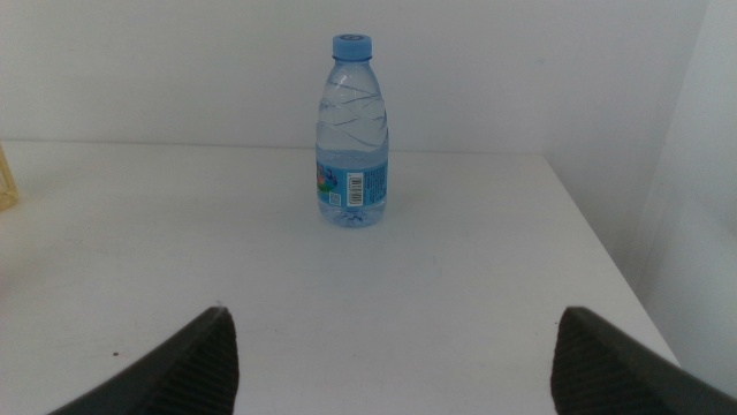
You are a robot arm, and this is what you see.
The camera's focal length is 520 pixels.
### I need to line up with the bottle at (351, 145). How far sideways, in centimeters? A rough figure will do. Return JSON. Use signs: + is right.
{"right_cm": -2}

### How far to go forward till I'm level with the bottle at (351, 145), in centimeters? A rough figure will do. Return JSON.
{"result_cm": 33}

